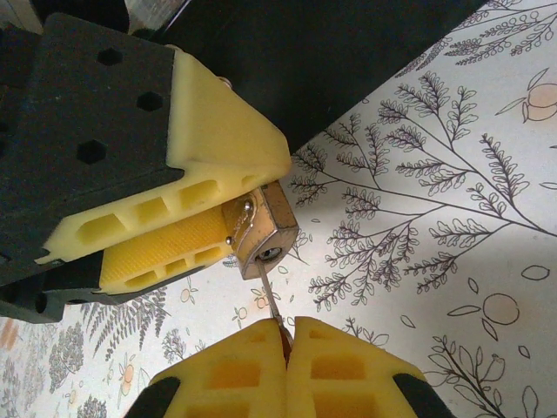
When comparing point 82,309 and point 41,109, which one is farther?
point 82,309

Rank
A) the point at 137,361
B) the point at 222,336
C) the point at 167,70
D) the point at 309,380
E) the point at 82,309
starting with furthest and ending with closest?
the point at 82,309
the point at 137,361
the point at 222,336
the point at 167,70
the point at 309,380

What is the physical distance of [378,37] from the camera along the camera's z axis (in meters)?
0.134

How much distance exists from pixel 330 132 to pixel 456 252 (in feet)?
0.273

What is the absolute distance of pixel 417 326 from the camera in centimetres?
11.1

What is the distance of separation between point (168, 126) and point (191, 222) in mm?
38

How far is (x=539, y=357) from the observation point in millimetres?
88

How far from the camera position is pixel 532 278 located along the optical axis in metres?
0.095

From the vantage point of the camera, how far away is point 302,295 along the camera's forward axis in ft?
0.476

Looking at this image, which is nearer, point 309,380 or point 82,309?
point 309,380

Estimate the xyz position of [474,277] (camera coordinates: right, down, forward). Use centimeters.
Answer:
(6.0, 2.1, 10.4)

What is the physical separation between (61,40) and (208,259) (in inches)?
3.00

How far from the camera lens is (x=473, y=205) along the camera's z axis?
112 mm

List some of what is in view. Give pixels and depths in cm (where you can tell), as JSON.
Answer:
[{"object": "small brass padlock", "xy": [277, 219], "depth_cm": 9.1}, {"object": "key", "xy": [269, 292]}]

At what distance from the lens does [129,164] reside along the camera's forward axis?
7.0 cm

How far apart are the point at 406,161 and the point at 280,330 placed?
8.6cm

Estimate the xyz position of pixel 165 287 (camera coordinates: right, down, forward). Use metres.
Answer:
(-0.074, 0.051, 0.217)

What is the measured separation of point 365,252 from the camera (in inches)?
5.20
